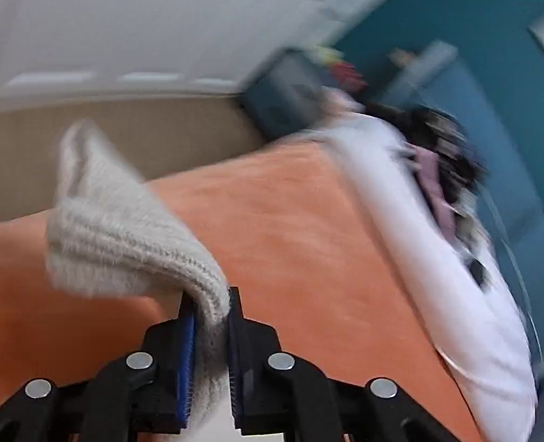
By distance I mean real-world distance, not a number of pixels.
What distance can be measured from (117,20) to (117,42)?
0.288 feet

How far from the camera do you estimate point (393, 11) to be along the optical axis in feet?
4.953

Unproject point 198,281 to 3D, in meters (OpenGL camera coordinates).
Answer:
(-0.023, -0.019, -0.104)

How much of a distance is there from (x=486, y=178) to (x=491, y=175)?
0.036 m

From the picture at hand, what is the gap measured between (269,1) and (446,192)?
91.8 cm

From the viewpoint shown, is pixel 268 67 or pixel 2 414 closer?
pixel 2 414

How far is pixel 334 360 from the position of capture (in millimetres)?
431

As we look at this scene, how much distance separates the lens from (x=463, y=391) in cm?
83.9

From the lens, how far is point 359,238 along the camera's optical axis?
0.697 m

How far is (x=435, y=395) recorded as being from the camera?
2.224 feet

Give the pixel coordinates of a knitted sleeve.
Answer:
[114, 237]

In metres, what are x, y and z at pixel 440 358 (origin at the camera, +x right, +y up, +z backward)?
(0.492, -0.382, -0.808)

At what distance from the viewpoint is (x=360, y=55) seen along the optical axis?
166.6 cm

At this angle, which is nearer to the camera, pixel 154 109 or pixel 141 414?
pixel 141 414

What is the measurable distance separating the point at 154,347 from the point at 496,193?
180.9 cm

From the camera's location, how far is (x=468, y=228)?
0.998m

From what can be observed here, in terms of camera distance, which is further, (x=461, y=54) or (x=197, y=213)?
(x=461, y=54)

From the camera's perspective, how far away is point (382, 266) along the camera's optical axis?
0.734m
